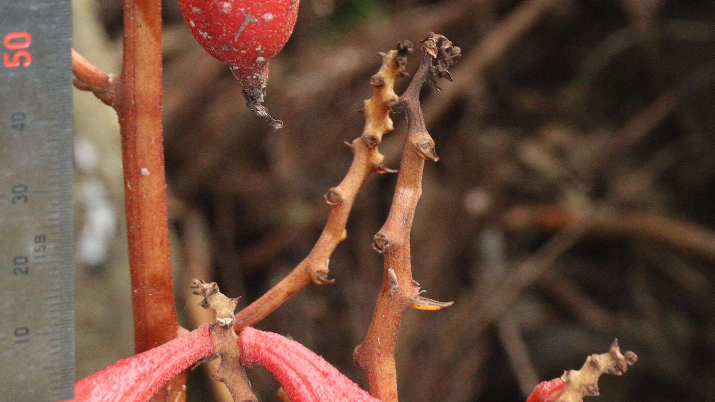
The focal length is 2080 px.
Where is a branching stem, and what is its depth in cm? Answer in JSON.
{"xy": [136, 36], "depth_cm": 29.8}
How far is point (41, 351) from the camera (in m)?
0.281
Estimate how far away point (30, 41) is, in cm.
28.0
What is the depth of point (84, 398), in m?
0.274
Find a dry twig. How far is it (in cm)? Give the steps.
Pixel: (401, 234)
Edge pixels: (379, 401), (432, 32)
Size in the image = sqrt((432 - 379)^2 + (401 - 32)^2) = 373 px
Physical size ≈ 5.2 cm
Depth = focal length * physical size / size in the image = 2080 * 5.2 / 373 = 29.0 cm
